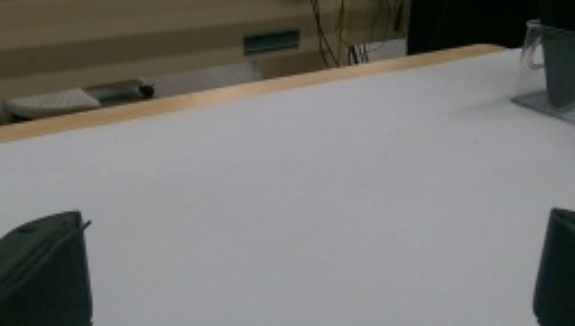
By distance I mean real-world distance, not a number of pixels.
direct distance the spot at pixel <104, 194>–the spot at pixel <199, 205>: 7 centimeters
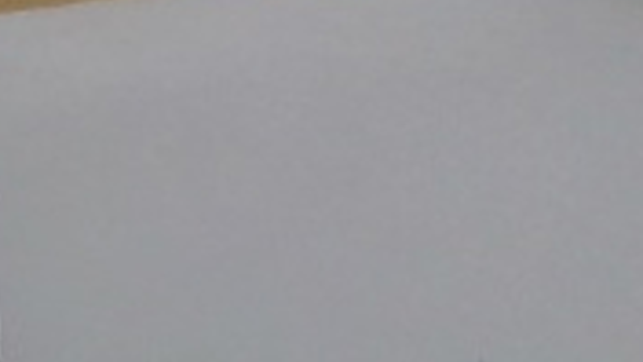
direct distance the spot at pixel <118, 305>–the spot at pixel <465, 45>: 25 centimeters
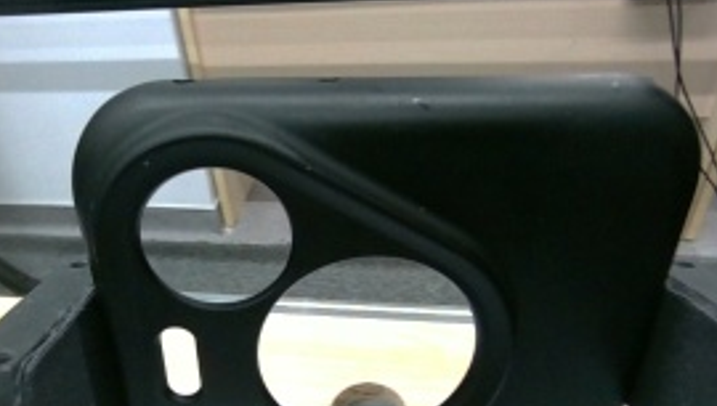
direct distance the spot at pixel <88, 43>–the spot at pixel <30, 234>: 64 centimeters
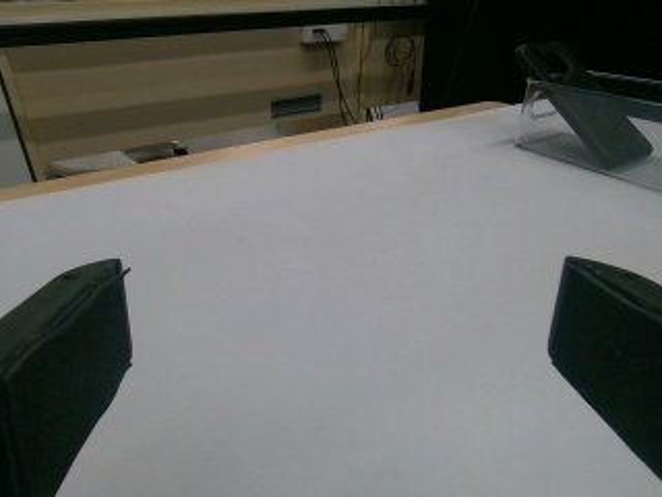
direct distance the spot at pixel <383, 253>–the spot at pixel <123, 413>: 19 centimeters
